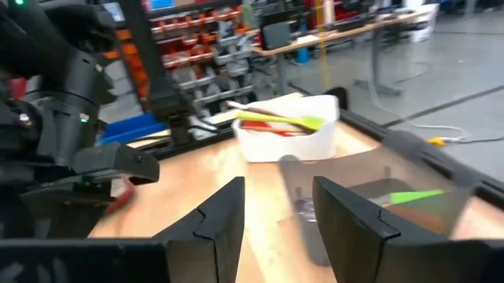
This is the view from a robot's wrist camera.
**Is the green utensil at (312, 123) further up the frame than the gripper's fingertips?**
Yes.

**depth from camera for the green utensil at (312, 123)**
53 centimetres.

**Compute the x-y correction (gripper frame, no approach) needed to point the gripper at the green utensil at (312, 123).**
Right: 11 centimetres; down: 9 centimetres.

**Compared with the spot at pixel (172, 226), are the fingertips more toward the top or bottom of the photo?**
Top.

